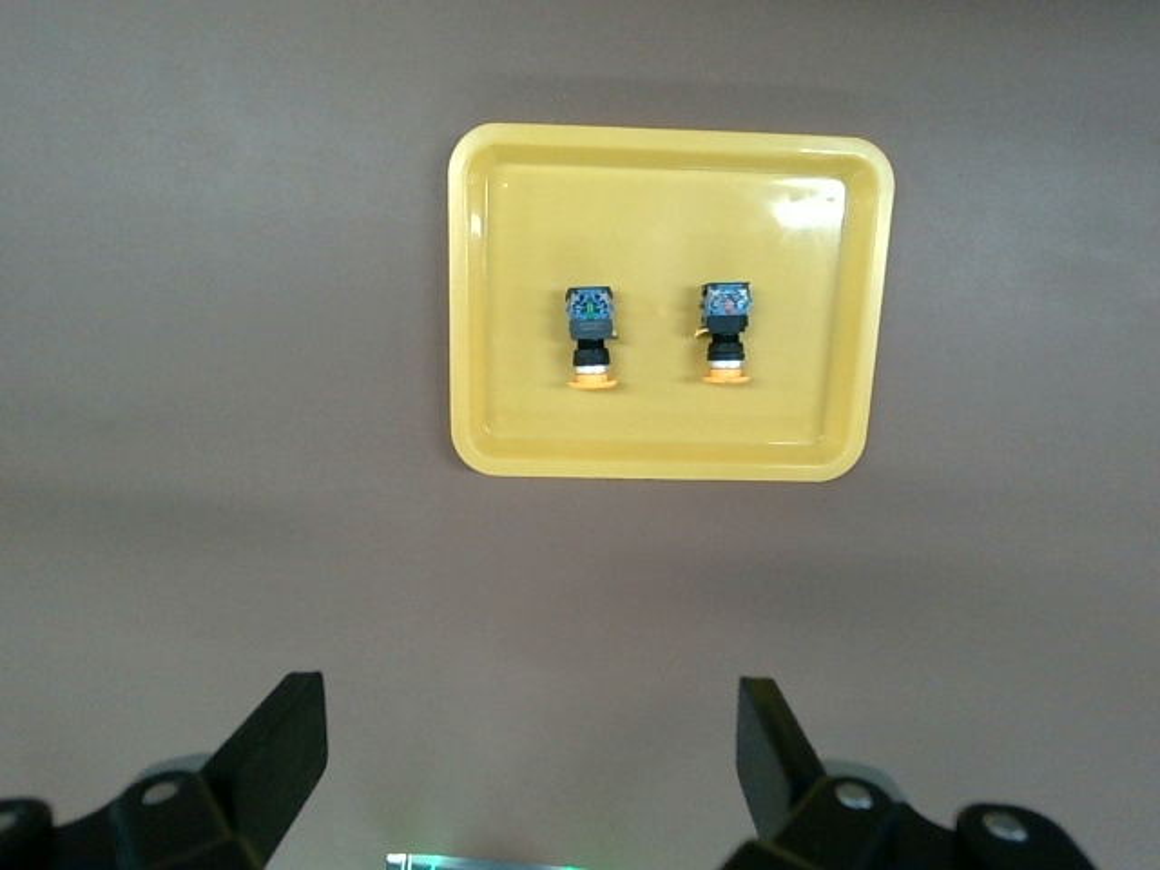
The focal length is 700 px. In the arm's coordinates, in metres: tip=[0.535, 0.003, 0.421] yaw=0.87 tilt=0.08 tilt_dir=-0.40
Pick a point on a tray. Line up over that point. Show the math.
Tray: at (653, 463)
Where the gripper would land: (554, 413)
Gap right in the picture ≈ 0.079 m
Gap up in the picture ≈ -0.039 m
Picture right, in the arm's axes = (cos(yaw), sin(yaw)) = (cos(0.87), sin(0.87)) = (0.645, 0.764)
Picture up, in the arm's axes = (-sin(yaw), cos(yaw)) = (-0.764, 0.645)
Move = gap right × picture right + gap up × picture up = 0.079 × (0.645, 0.764) + (-0.039) × (-0.764, 0.645) = (0.081, 0.035) m
Goal = tip + move = (0.535, 0.003) + (0.081, 0.035) = (0.616, 0.038) m
Distance to move = √(0.081² + 0.035²) = 0.088 m
Lined up before the move (within 0.02 m)? 0.088 ≥ 0.02, so no
